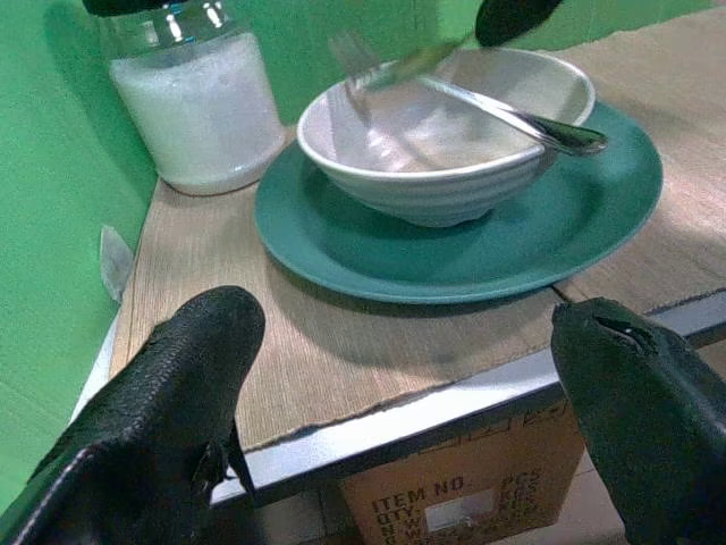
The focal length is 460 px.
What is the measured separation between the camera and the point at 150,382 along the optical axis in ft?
0.213

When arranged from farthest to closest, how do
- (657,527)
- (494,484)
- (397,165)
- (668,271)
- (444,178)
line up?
1. (494,484)
2. (397,165)
3. (668,271)
4. (444,178)
5. (657,527)

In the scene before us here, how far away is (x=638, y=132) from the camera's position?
10.49 inches

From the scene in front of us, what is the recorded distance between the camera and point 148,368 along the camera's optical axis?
0.221 ft

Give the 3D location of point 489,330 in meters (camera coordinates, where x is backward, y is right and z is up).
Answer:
(-0.220, 0.058, -0.027)

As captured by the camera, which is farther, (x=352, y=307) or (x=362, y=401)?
(x=352, y=307)

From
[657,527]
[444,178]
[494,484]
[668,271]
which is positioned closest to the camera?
[657,527]

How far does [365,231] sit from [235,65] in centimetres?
15.0

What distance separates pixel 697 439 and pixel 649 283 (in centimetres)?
19.1

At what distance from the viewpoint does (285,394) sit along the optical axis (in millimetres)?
213

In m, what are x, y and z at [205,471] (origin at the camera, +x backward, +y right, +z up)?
(-0.075, -0.026, -0.032)

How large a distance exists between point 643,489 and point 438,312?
6.35 inches

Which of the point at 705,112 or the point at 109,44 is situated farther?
the point at 705,112

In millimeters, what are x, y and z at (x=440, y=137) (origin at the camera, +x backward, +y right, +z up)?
(-310, 50, 90)

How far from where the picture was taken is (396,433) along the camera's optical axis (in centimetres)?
19.5

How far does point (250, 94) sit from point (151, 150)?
0.278 ft

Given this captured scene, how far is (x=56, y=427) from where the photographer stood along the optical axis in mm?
212

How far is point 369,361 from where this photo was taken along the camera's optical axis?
0.219 m

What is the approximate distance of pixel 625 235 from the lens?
0.211 m

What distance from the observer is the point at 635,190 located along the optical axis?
0.810 feet

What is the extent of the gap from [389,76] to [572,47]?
0.263 meters

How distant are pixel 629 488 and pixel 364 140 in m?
0.263
